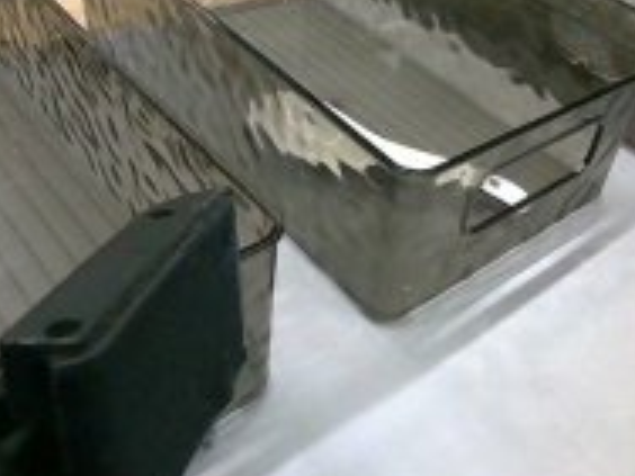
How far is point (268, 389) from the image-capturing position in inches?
10.42

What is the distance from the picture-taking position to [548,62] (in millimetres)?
351

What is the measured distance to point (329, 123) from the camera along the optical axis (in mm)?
257

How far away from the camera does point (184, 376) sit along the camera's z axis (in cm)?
8.8

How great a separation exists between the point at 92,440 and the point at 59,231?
0.253 meters

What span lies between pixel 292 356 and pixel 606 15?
24.0cm

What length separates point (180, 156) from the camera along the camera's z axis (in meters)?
0.255

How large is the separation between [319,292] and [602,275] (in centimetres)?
12.5

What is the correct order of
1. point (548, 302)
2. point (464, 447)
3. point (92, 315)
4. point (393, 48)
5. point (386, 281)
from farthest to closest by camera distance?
1. point (393, 48)
2. point (548, 302)
3. point (386, 281)
4. point (464, 447)
5. point (92, 315)

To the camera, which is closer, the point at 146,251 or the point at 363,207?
the point at 146,251

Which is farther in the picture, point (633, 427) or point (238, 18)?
point (238, 18)

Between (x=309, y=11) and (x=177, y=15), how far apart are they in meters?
0.159

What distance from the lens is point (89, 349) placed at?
0.071 meters

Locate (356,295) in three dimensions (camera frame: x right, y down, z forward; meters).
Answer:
(0.016, 0.022, 0.292)

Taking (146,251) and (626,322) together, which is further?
(626,322)

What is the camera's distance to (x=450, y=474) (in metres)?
0.242

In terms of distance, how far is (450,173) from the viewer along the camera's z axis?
0.243 meters

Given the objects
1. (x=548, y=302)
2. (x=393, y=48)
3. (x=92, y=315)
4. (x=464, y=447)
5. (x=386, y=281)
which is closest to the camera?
(x=92, y=315)

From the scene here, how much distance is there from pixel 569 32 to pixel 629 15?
0.143ft

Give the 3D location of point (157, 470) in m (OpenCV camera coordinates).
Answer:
(-0.016, 0.024, 0.082)

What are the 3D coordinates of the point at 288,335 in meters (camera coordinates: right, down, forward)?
(-0.009, 0.036, 0.282)

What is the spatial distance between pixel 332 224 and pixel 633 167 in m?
0.188

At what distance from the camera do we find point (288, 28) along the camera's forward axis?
0.450 metres
